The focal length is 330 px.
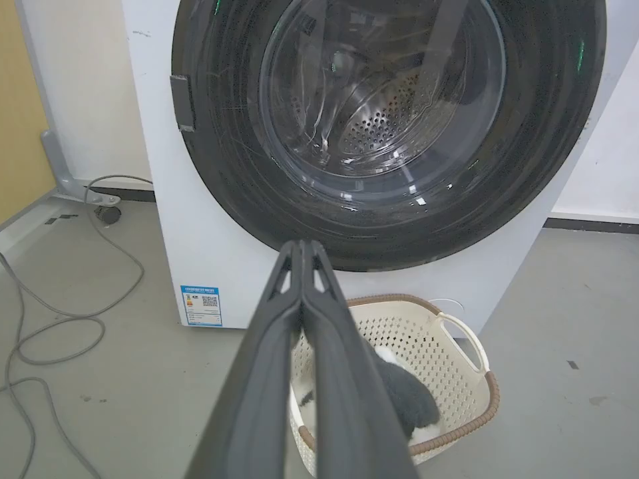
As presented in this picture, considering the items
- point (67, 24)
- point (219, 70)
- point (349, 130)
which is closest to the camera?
point (219, 70)

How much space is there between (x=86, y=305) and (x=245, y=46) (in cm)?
67.0

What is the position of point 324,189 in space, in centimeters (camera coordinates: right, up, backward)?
(0.7, 7.6, -50.4)

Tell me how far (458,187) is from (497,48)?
177 millimetres

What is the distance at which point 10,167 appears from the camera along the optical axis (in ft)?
2.57

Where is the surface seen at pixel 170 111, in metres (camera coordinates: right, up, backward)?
(-0.189, 0.161, -0.398)

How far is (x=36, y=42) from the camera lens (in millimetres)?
788

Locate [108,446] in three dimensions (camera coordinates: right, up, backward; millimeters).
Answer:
(-327, -323, -489)

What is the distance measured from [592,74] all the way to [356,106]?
27.3 centimetres

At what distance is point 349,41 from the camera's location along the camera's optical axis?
40.1 cm

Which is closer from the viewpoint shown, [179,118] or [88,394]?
[179,118]

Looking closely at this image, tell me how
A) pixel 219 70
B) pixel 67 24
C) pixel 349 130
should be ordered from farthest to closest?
pixel 67 24 > pixel 349 130 > pixel 219 70

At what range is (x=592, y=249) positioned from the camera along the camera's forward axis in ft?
3.51

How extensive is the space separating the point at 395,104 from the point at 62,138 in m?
1.02

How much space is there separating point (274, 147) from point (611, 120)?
3.504 feet

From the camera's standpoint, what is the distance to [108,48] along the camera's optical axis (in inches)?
31.79

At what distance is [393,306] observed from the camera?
602 millimetres

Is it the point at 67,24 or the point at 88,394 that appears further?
the point at 67,24

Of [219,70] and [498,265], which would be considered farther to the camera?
[498,265]

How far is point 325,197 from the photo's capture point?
0.50 m

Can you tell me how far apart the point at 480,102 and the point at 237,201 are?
0.35 metres

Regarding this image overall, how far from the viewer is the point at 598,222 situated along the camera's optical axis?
115.2 cm

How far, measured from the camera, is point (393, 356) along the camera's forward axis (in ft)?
1.95
